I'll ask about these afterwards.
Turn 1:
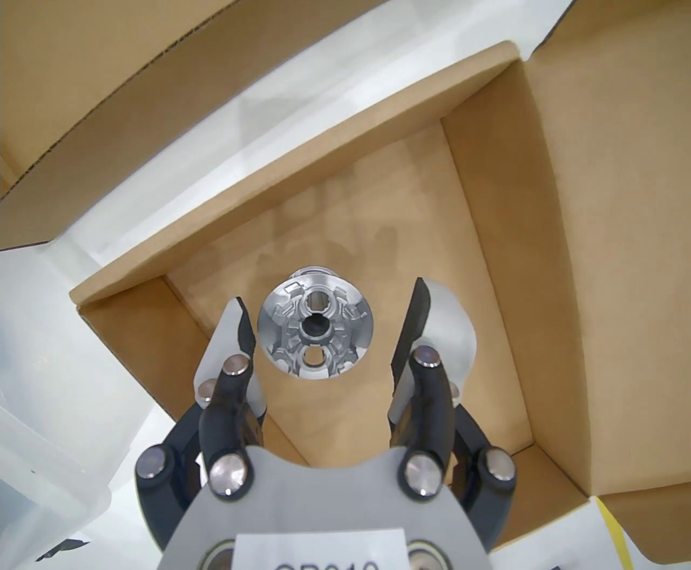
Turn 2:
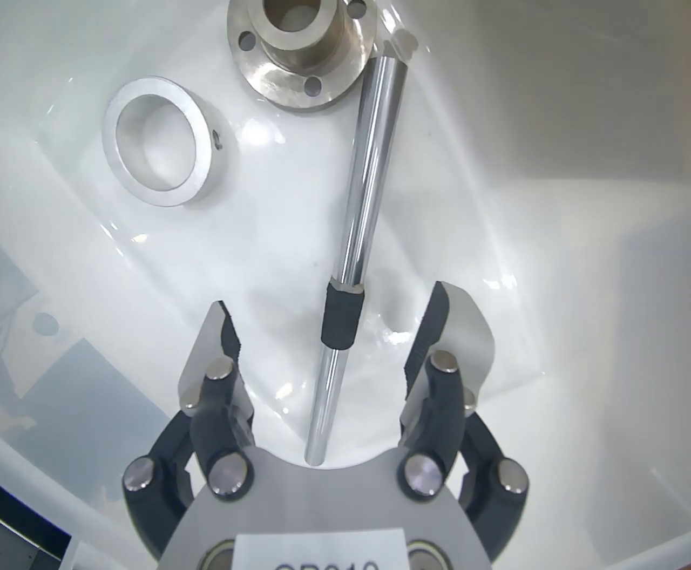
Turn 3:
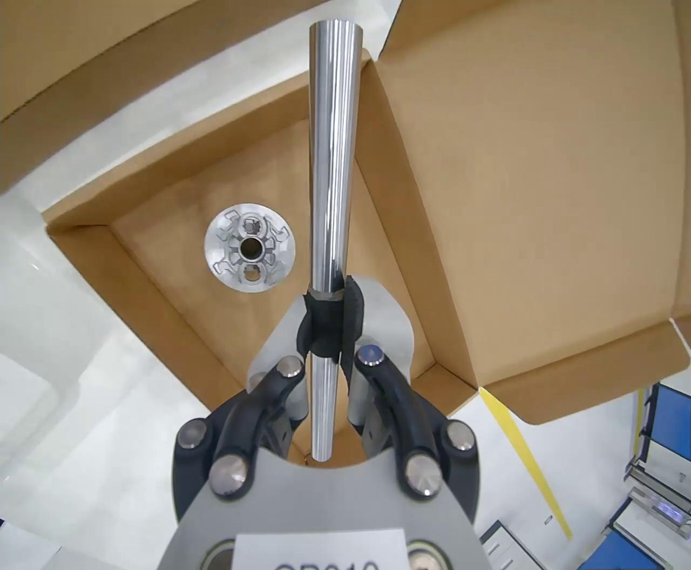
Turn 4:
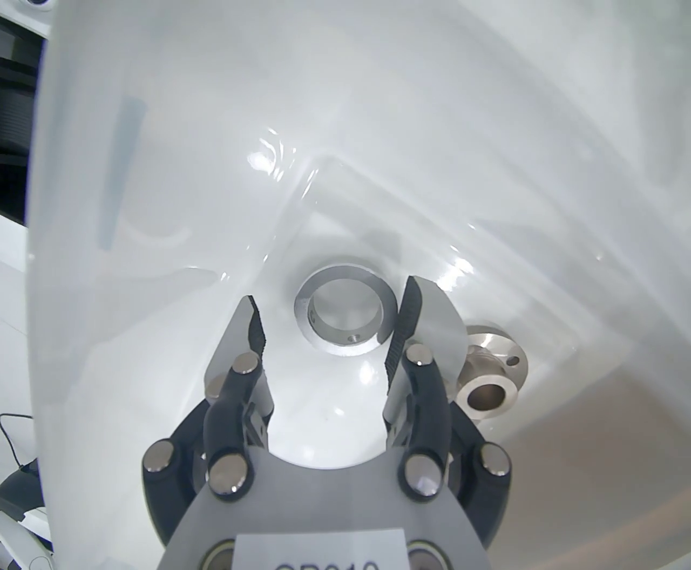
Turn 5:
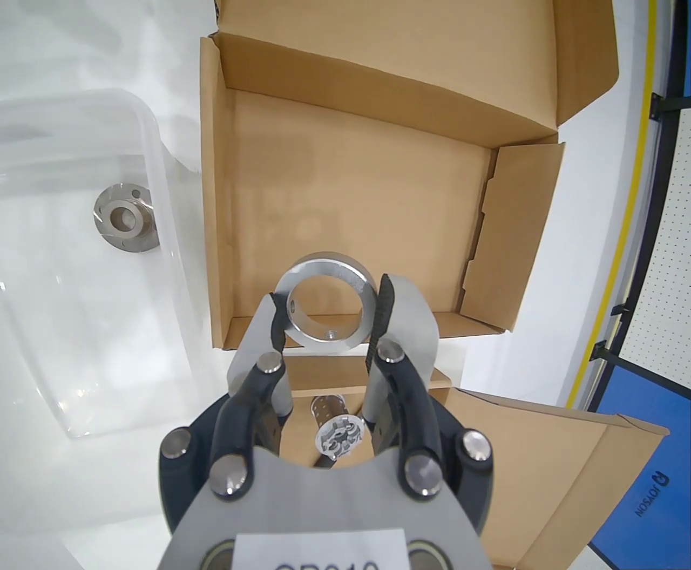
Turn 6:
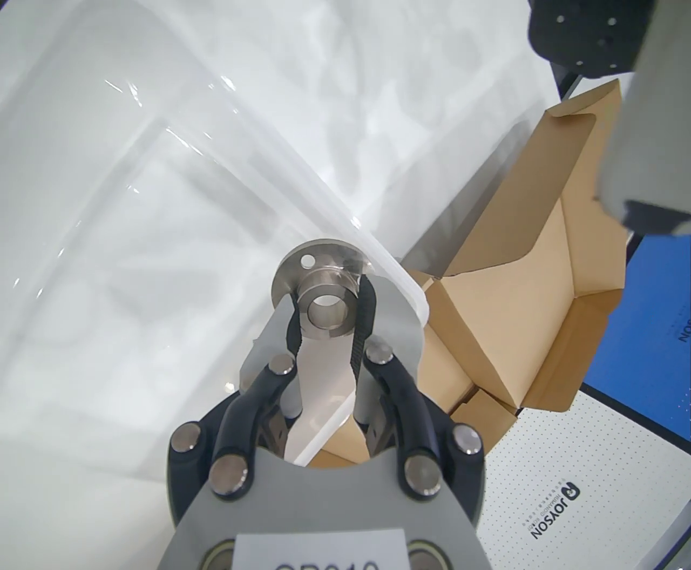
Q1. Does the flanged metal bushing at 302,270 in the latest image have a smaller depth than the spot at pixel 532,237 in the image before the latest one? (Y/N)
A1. Y.

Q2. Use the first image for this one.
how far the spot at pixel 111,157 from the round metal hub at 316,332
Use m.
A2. Approximately 0.128 meters.

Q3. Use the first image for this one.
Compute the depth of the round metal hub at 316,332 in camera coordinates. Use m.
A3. Approximately 0.118 meters.

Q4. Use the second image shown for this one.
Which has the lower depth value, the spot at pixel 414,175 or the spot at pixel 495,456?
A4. The spot at pixel 495,456.

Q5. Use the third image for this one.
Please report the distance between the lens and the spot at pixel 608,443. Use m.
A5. Approximately 2.148 meters.

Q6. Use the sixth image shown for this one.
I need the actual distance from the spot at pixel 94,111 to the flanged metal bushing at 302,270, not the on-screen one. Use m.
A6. Approximately 0.159 meters.

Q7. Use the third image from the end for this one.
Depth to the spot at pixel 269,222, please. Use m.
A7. Approximately 0.133 meters.

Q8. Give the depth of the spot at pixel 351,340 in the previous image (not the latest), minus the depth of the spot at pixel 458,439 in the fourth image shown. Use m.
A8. 0.058 meters.

